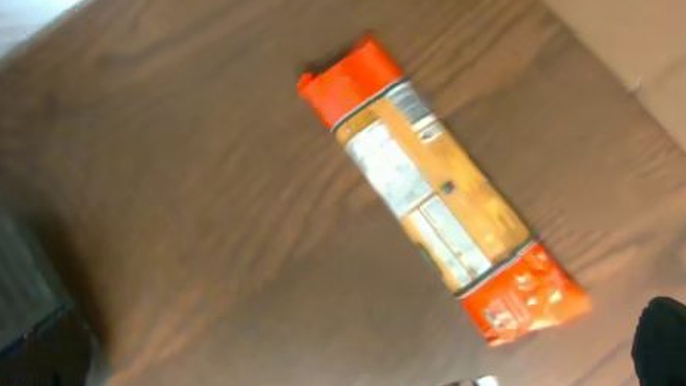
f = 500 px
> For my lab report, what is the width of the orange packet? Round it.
0.08 metres.
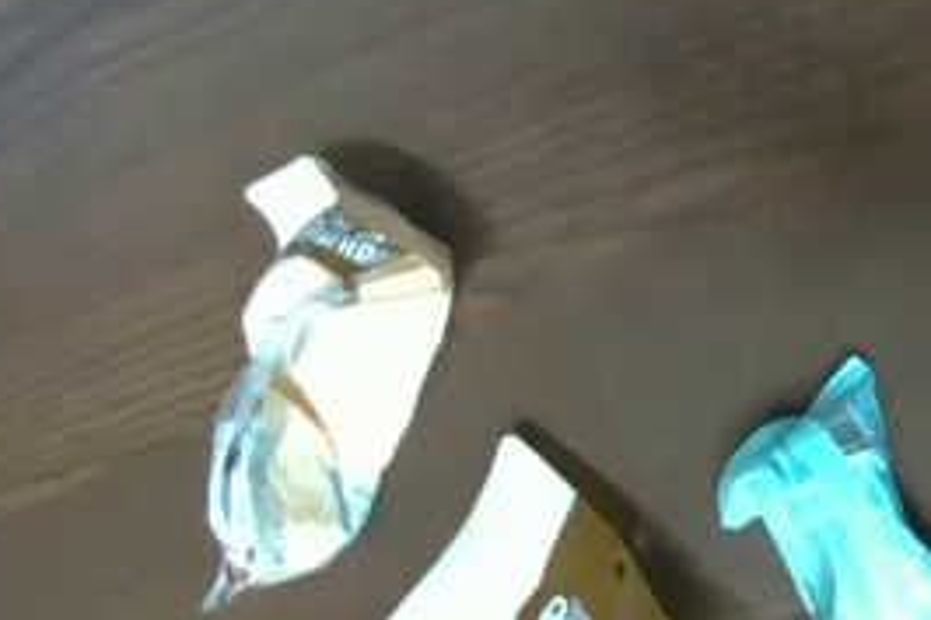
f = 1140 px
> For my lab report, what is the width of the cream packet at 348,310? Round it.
0.07 metres.
